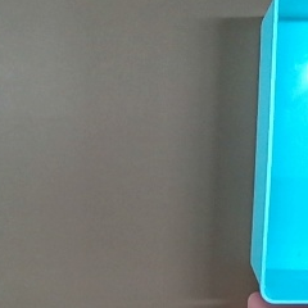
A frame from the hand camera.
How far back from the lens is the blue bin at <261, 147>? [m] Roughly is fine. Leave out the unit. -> 0.54
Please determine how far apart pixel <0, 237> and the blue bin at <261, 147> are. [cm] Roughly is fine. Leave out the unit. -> 32
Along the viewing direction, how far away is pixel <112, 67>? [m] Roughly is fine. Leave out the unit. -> 0.59
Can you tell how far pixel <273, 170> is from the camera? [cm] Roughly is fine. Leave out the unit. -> 59
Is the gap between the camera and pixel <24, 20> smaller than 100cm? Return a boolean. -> True
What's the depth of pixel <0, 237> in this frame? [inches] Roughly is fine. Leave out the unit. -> 23
